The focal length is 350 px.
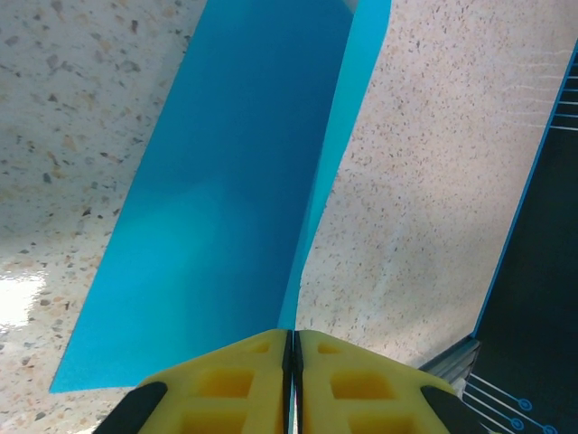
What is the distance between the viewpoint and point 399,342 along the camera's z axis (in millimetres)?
341

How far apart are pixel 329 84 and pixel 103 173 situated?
0.109m

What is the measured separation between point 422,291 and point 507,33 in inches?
9.60

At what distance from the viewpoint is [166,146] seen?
0.125 meters

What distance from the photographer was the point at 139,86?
11.3cm

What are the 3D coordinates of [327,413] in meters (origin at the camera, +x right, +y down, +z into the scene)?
(0.006, 0.031, 0.055)

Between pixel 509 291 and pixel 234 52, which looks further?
pixel 509 291

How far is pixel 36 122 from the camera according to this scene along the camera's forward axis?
0.097 m

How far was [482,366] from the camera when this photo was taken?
0.598m

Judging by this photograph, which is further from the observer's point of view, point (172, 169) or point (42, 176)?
point (172, 169)

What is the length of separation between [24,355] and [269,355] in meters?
0.092

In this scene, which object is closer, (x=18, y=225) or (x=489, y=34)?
(x=18, y=225)

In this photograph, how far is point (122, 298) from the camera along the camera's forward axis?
130 millimetres

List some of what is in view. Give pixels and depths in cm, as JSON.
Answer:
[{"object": "table", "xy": [433, 181], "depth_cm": 28.7}, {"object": "teal-blue paper sheet", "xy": [227, 200], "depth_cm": 14.8}]

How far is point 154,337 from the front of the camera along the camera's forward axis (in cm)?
14.4

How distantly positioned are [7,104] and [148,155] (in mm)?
40

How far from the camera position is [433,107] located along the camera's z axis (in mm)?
251

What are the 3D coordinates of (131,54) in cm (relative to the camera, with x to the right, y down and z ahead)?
(-4.9, -5.0, 10.9)
